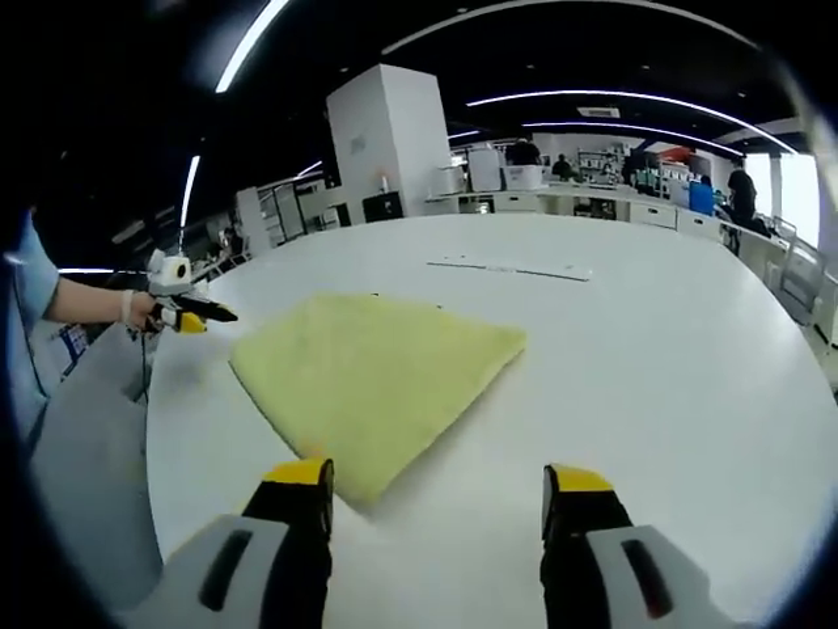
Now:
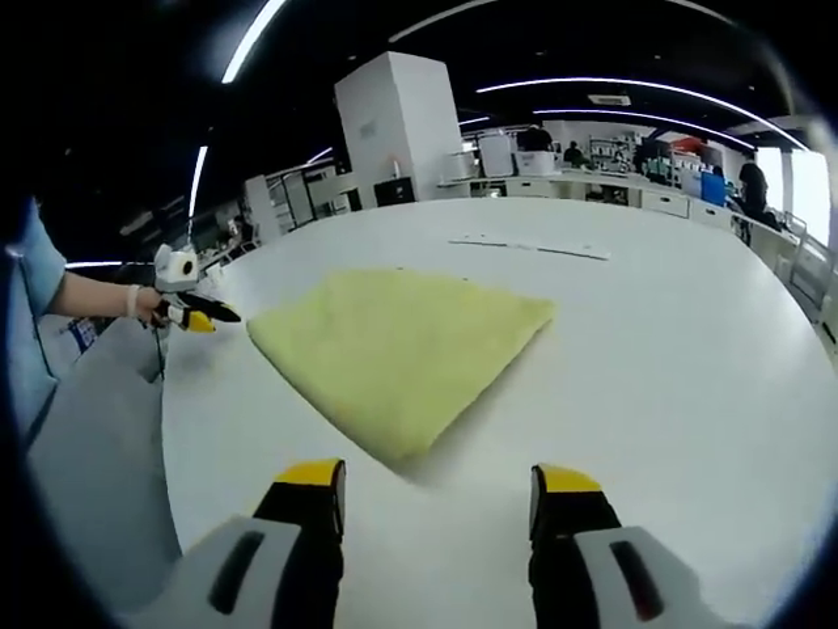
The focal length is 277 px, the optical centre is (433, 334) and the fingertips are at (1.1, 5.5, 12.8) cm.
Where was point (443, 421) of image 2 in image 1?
[399, 465]
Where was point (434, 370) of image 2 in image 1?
[398, 406]
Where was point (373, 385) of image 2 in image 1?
[339, 420]
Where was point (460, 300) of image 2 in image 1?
[432, 329]
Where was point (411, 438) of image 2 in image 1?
[371, 478]
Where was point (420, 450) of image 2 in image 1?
[373, 495]
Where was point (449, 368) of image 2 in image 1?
[414, 405]
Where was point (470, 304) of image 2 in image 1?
[442, 334]
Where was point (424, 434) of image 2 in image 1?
[379, 479]
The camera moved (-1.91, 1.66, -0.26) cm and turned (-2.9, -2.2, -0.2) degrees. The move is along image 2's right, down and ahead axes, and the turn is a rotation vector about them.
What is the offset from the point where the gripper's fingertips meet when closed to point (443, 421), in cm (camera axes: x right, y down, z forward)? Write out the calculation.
Match in image 1: (399, 465)
Lens distortion: too large to triangulate
Estimated depth ~ 15.6 cm
Right of the camera ~ 0.5 cm
Down from the camera ~ 5.1 cm
From the fingertips = (right, down, depth) - fingertips = (0.5, 5.1, 15.6) - (1.1, 5.5, 12.8) = (-0.6, -0.4, 2.8) cm
Would the fingertips close on that exact spot? no
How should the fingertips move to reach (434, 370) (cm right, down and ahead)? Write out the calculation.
Match in image 1: (398, 406)
Lens distortion: small
Without the rotation = (398, 406) rotated by (2.9, 2.2, 0.2) degrees = (409, 391)
Parallax in x = 409 - 434 = -25 px
Pixels from centre = 409 - 433 = -24 px
Depth = (focal length * move right - pixels from centre * move ahead) / parallax = (277 * (-1.91) - (-24) * (-0.26)) / (-25) = (-529.07 - 6.24) / (-25) = -535.31 / (-25) = 21.4 cm
Right of the camera = (x - centre x) * depth / focal length = (434 - 433) * 21.4 / 277 = 0.1 cm
Down from the camera = (y - centre y) * depth / focal length = (370 - 334) * 21.4 / 277 = 2.8 cm
From the fingertips = (right, down, depth) - fingertips = (0.1, 2.8, 21.4) - (1.1, 5.5, 12.8) = (-1.0, -2.7, 8.6) cm
Would the fingertips close on that exact spot? no
